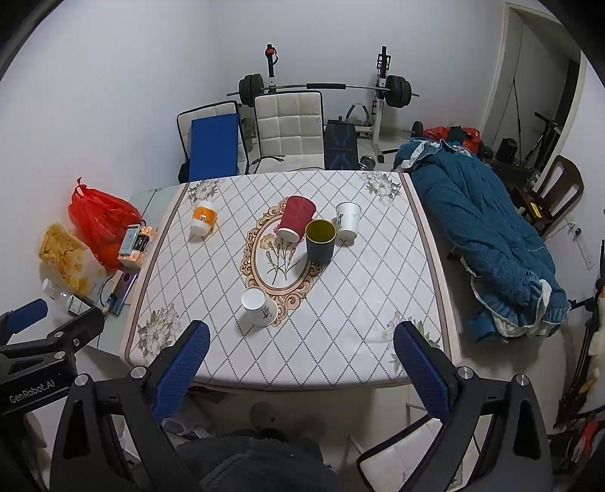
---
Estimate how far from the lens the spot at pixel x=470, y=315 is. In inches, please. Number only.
41

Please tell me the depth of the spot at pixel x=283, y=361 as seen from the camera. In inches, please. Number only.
19

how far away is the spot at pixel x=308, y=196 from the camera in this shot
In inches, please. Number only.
29

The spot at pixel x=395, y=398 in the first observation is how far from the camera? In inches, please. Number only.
38

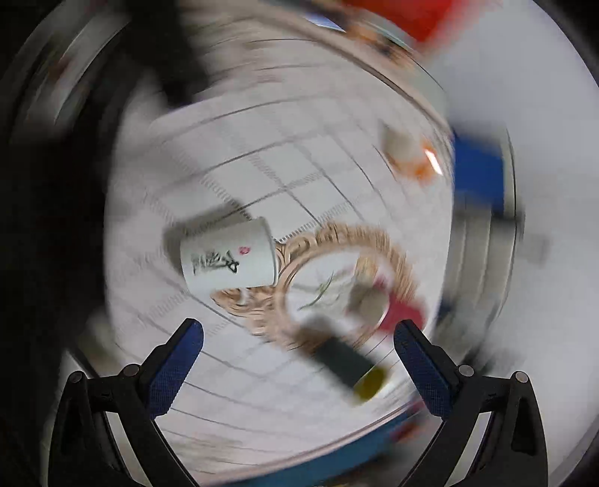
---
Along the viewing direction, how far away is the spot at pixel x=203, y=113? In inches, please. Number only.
9

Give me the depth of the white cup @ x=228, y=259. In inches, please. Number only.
8

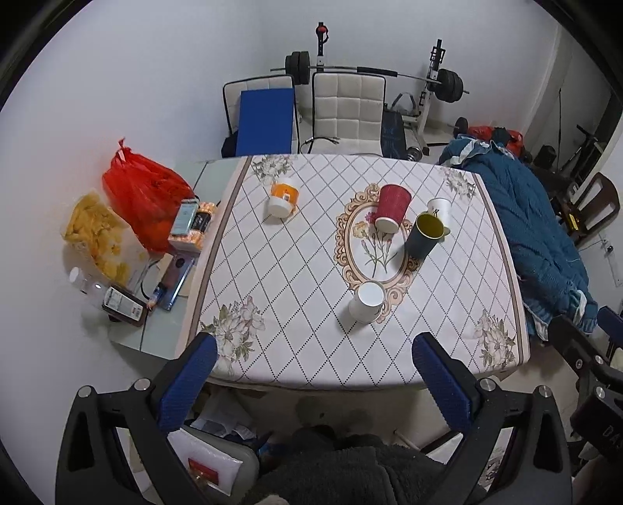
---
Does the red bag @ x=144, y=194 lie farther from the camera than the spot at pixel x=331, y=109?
no

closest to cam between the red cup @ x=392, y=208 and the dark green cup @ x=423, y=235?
dark green cup

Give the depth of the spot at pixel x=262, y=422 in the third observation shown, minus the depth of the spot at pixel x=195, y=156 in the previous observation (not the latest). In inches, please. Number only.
29

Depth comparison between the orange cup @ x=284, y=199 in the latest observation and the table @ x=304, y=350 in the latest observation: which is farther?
orange cup

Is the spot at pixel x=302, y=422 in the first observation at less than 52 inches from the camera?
yes

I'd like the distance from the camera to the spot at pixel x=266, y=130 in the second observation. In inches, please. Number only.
10

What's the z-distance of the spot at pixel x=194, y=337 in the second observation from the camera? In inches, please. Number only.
4

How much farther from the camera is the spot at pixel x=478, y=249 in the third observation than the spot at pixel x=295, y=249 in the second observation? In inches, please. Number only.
11

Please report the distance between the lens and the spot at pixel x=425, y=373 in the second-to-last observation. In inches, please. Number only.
3

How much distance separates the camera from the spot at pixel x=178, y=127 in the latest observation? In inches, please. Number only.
29

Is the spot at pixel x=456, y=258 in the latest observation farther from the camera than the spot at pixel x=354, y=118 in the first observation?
no

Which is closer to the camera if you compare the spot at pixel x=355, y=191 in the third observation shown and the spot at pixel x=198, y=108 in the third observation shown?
spot at pixel x=355, y=191 in the third observation shown

